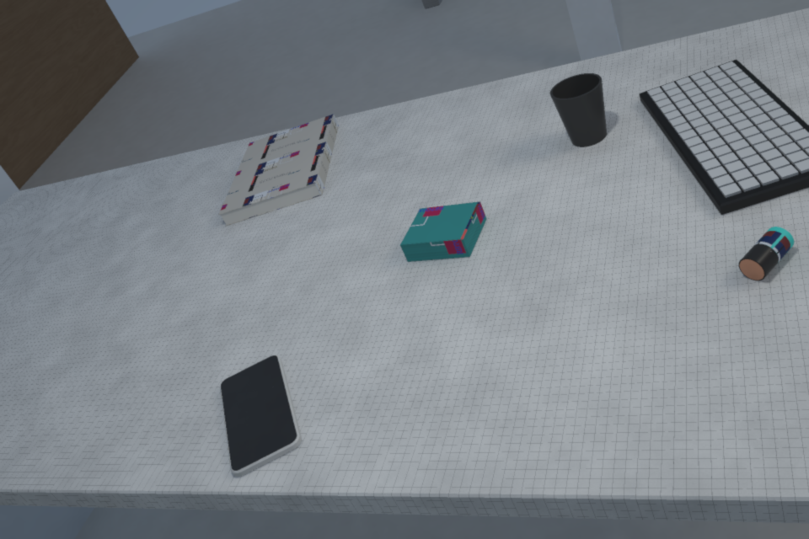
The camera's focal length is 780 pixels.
I need to know if the battery at 766,253 is closer than 100 cm to the camera. -> Yes
From this vantage point, how far off is the book at 281,170 in centimeters? A rough figure will do. Just the number. -> 125
Estimate the distance from the camera to the box at 444,232. Give it in centimeters. A rough figure will do. Just the number. -> 92
In terms of distance from the camera, does point 279,24 exceed the cup at 581,109? -> Yes
Determine the distance from point 665,121 to the battery at 766,253. Give it in centimeters. A rough figure will do. Just the number. -> 31
I'd like the distance from the camera to point 45,306. Give it in centimeters. A rough figure will do. Just the number. -> 123
Looking at this photo, what's the depth of point 294,151 in centimeters? A rough figure will do. Just the number. -> 130
